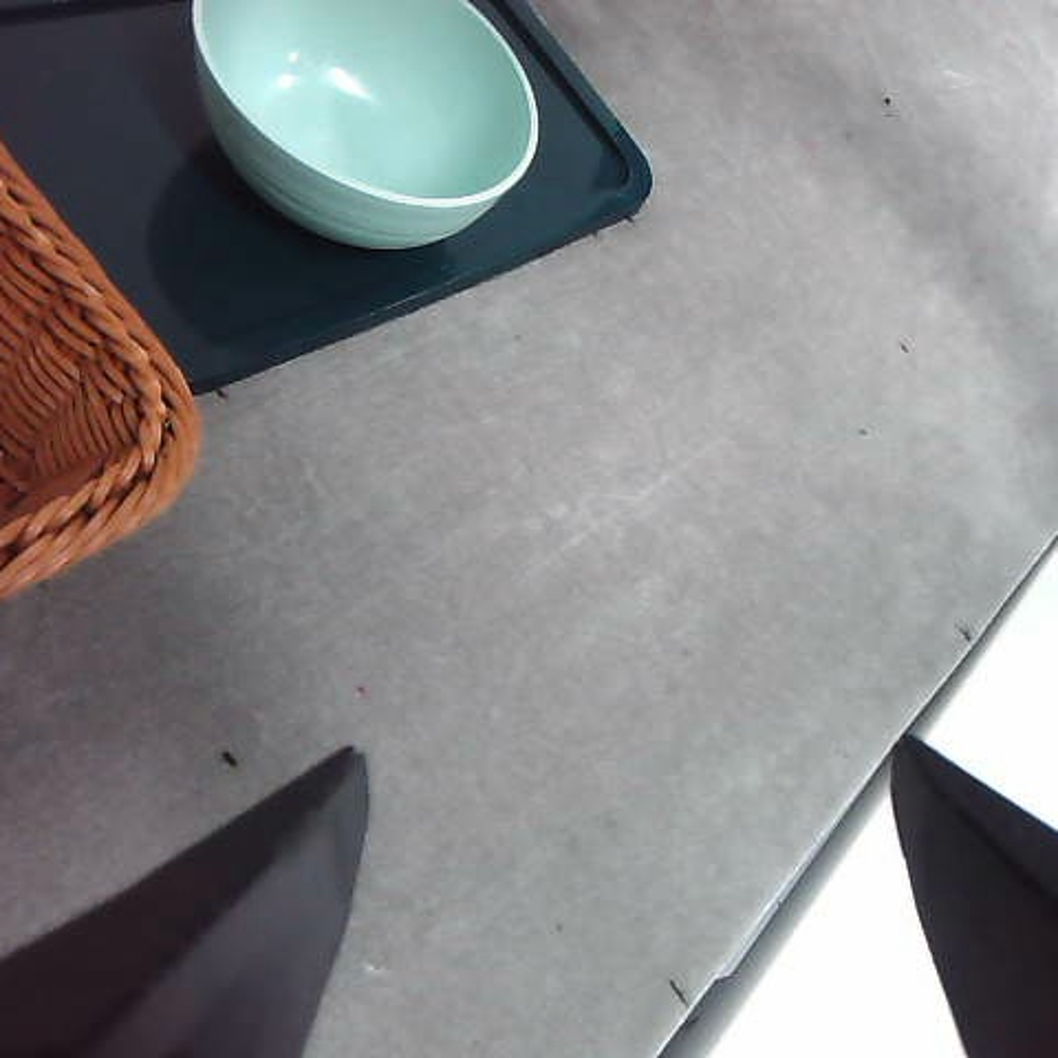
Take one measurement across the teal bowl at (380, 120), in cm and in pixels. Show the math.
True span ≈ 11.4 cm
Edges: (212, 124), (536, 124)
Span in pixels = 536 − 212 = 324 px
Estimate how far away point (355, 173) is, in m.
0.397
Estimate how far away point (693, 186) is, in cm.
50.4
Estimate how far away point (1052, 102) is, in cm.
75.7
